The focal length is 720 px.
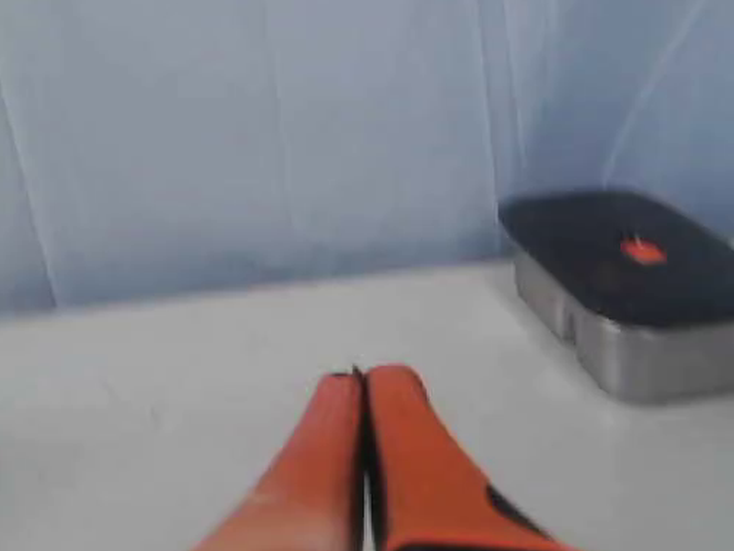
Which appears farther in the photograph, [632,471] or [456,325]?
[456,325]

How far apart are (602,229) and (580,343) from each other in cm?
12.1

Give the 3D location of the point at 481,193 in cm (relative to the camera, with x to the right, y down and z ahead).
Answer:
(12.1, -8.7, 75.6)

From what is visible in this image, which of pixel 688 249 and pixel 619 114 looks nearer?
pixel 688 249

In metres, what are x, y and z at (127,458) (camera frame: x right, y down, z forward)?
(-0.162, 0.123, 0.497)

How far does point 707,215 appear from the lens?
801mm

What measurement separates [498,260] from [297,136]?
26.0 cm

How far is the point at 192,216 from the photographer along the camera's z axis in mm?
729

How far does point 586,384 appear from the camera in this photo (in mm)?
543

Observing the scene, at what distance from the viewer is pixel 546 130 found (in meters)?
0.734

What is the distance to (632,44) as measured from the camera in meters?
0.705

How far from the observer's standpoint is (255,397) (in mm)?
553

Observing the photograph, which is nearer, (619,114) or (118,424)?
(118,424)

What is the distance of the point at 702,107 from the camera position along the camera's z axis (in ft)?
2.436

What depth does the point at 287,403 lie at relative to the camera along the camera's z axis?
1.780ft

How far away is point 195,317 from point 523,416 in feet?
1.060

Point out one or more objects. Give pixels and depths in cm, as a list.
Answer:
- dark-lidded metal box (641, 290): 51.3 cm

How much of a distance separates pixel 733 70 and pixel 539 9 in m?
0.219
